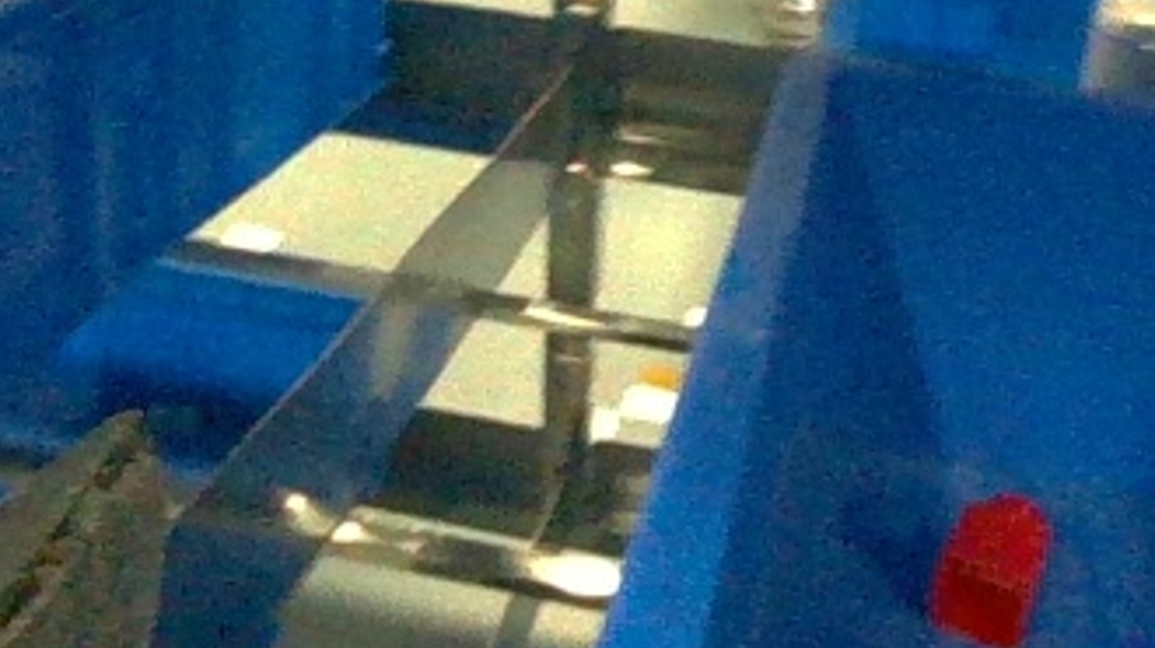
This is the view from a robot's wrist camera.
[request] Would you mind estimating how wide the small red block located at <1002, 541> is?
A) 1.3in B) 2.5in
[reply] A
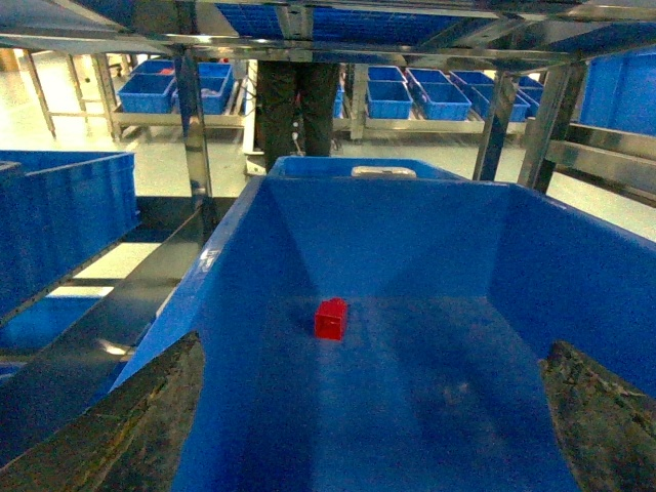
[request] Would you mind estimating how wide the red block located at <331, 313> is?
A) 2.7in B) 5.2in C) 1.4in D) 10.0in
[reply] C
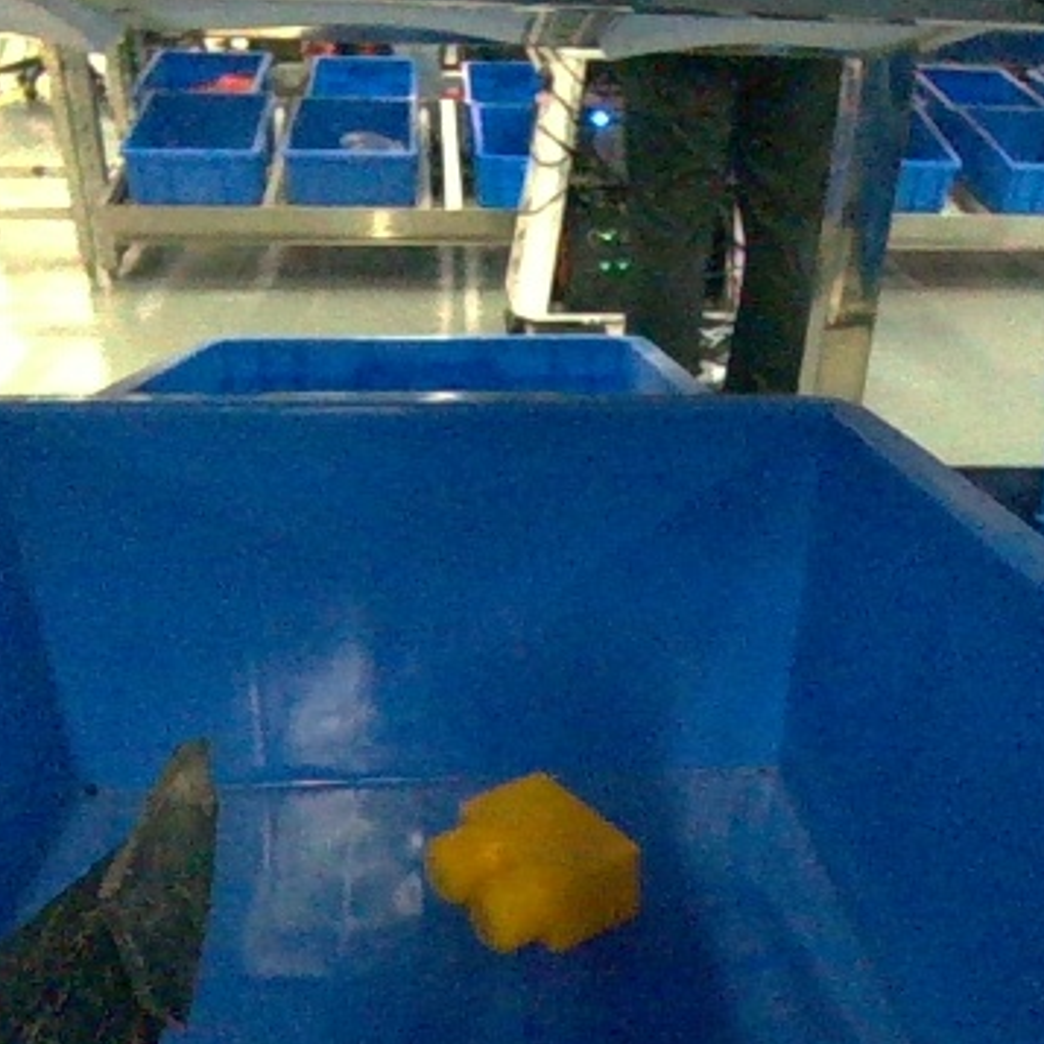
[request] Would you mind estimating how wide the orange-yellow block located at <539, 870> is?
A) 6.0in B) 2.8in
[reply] B
